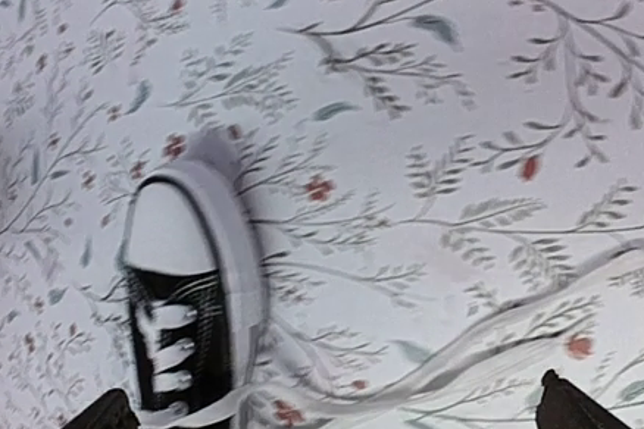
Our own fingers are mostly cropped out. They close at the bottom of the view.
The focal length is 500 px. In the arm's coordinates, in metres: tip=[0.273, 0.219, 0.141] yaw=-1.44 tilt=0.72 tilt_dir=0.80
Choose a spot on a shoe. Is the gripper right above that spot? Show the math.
Shoe: at (190, 259)
Going straight down, the gripper lands at: (478, 304)
Gap right in the picture ≈ -0.125 m
Gap up in the picture ≈ 0.021 m
Picture right, in the arm's axes = (cos(yaw), sin(yaw)) = (cos(-1.44), sin(-1.44)) = (0.130, -0.991)
Picture up, in the arm's axes = (-sin(yaw), cos(yaw)) = (0.991, 0.130)
Move = gap right × picture right + gap up × picture up = -0.125 × (0.130, -0.991) + 0.021 × (0.991, 0.130) = (0.005, 0.127) m
New position = tip + move = (0.273, 0.219) + (0.005, 0.127) = (0.278, 0.346) m
Distance to move = √(0.005² + 0.127²) = 0.127 m
Lined up (within 0.02 m)? 0.127 ≥ 0.02, so no
